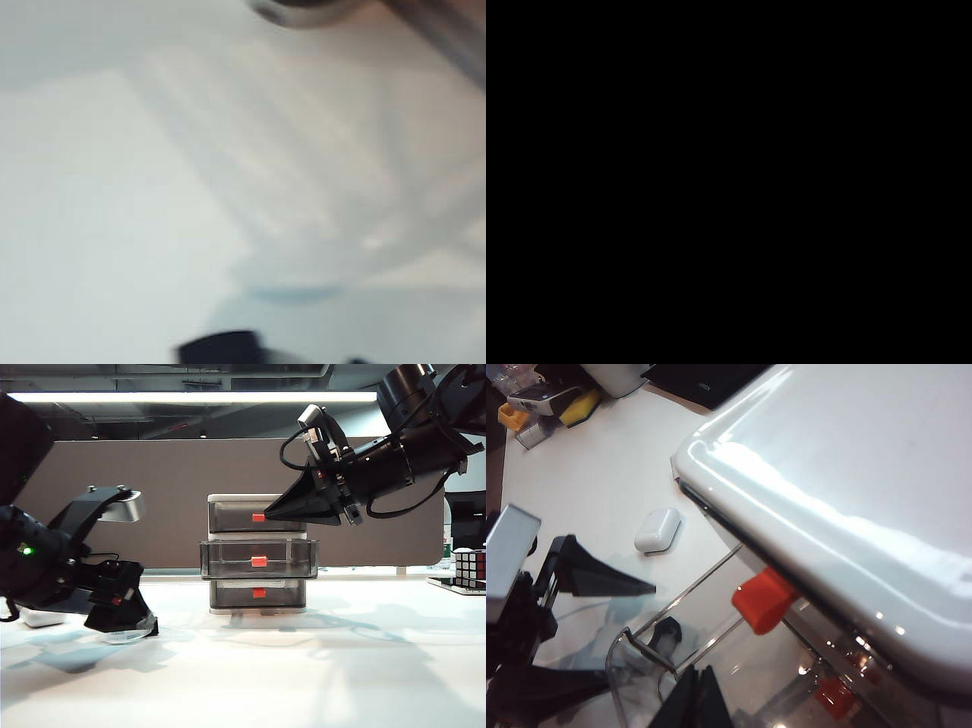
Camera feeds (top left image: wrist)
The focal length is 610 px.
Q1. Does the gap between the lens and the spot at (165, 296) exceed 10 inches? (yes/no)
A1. No

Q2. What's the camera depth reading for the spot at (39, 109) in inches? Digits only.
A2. 6.8

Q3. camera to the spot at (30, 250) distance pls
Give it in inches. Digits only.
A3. 5.8

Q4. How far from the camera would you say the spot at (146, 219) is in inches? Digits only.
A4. 5.9

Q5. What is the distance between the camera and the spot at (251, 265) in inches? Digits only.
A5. 5.5

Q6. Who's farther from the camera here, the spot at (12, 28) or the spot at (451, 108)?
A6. spot at (12, 28)

